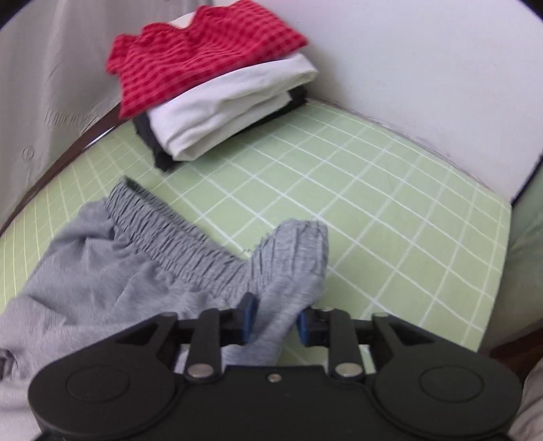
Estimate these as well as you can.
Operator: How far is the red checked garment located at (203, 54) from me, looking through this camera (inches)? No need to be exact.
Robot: about 10 in
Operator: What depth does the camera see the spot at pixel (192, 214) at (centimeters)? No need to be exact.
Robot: about 26 cm
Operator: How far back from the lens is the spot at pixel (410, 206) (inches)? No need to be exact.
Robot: about 10 in
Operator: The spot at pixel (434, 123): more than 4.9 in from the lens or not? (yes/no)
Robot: yes
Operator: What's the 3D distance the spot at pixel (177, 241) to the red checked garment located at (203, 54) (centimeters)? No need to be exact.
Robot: about 23 cm
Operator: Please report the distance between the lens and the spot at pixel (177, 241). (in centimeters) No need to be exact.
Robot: about 22 cm
